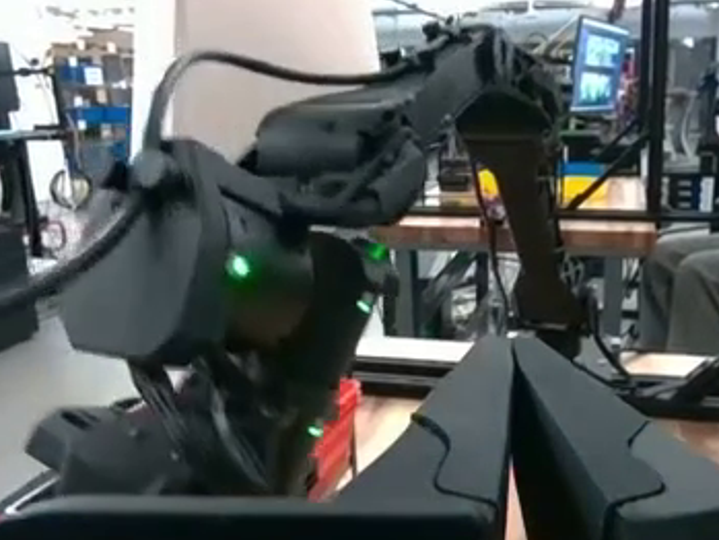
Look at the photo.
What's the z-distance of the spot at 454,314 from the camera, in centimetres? Approximately 229.4 centimetres.
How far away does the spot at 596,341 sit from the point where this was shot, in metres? Looks like 0.741 metres.
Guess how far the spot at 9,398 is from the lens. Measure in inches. About 117.0 inches.
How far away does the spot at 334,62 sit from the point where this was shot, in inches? I'd estimate 24.5 inches.
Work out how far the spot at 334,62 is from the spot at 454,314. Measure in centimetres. approx 174.2 centimetres
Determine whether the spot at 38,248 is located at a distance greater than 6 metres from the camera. No
